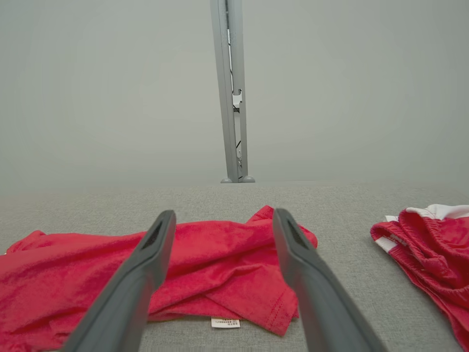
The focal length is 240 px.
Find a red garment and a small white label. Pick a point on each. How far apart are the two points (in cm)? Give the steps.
Red garment: pixel (435, 251), depth ≈ 23.1 cm
Small white label: pixel (218, 321), depth ≈ 21.4 cm
Difference in the image plane ≈ 22.1 cm
Depth difference = 23.1 − 21.4 = 1.7 cm
Total distance = √(difference in the image plane² + depth difference²) = √(22.1² + 1.7²) = 22.2 cm
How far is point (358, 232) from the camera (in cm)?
30.6
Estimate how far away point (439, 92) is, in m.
0.583
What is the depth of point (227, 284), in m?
0.225
